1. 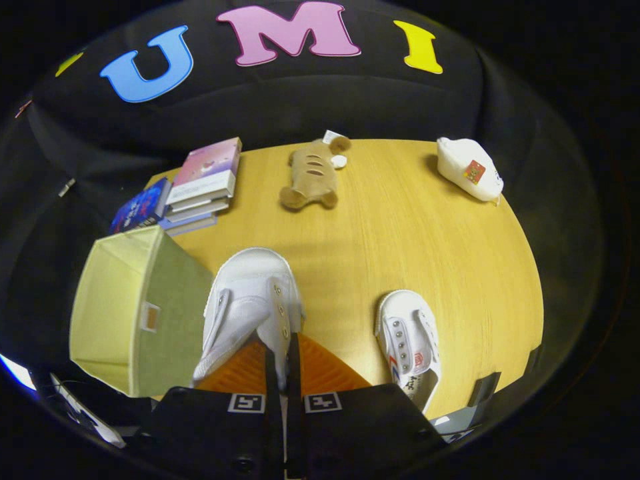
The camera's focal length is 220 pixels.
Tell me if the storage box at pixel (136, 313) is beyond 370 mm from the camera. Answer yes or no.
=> No
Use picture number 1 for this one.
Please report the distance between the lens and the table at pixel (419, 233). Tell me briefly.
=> It's roughly 400 mm from the lens.
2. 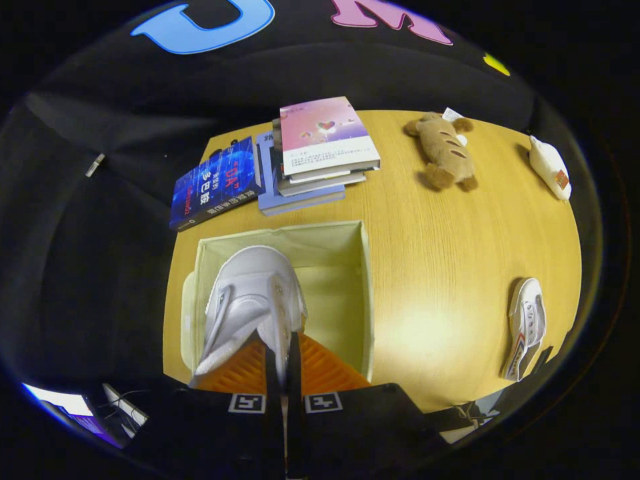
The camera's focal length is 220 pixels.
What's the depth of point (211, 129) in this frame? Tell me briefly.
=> Depth: 594 mm.
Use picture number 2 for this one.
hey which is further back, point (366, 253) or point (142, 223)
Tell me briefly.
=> Point (142, 223) sits farther back.
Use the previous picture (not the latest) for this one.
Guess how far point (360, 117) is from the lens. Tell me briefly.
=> I'd estimate 590 mm.
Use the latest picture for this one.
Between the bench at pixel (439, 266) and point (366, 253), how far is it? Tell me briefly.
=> About 216 mm, straight-line.
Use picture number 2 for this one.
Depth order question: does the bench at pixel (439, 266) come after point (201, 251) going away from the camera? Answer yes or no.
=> Yes
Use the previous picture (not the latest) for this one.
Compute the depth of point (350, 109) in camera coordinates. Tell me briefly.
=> 564 mm from the camera.
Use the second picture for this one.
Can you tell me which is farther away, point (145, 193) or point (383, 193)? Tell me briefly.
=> My answer is point (145, 193).
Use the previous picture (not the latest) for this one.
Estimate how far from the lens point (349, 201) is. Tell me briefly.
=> Roughly 458 mm.
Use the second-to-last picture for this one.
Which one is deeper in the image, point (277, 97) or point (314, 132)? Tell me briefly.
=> Point (314, 132) is deeper.
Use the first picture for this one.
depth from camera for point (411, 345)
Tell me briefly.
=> It's 239 mm away.
